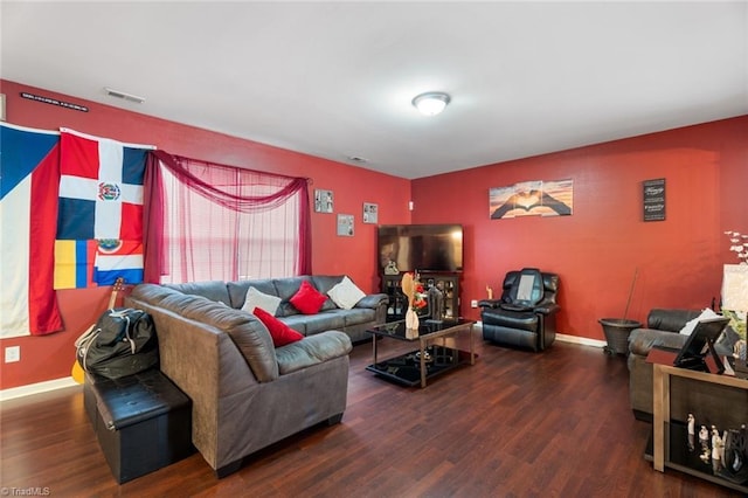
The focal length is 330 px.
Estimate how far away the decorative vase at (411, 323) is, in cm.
356.2
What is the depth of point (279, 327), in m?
2.37
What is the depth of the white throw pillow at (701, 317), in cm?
273.9
